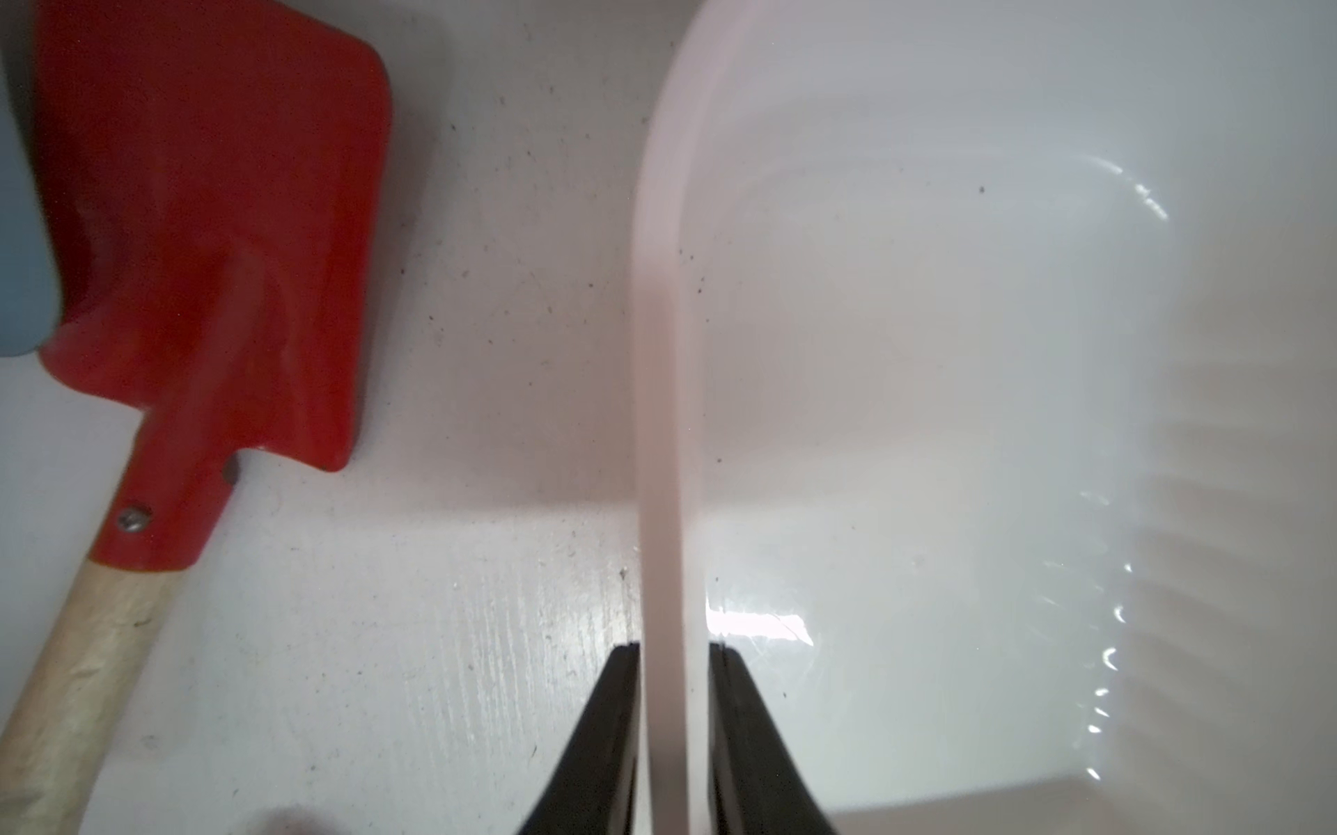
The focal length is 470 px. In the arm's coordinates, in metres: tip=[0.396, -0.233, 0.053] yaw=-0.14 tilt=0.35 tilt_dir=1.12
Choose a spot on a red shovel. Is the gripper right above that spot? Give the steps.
Red shovel: pixel (216, 239)
Spot straight below the gripper: (671, 674)
Offset right in the image: about -0.100 m
Offset up in the image: about 0.085 m
Image right, in the arm's axes = (cos(yaw), sin(yaw)) = (cos(-0.14), sin(-0.14)) = (0.990, -0.140)
Image up, in the arm's axes = (-sin(yaw), cos(yaw)) = (0.140, 0.990)
Move = offset right * image right + offset up * image up = -0.100 * (0.990, -0.140) + 0.085 * (0.140, 0.990) = (-0.087, 0.098) m
Goal = tip + move = (0.396, -0.233) + (-0.087, 0.098) = (0.309, -0.135) m
Length of the move = sqrt((-0.087)^2 + 0.098^2) = 0.131 m
Lined up (within 0.02 m)? 0.131 >= 0.02, so no
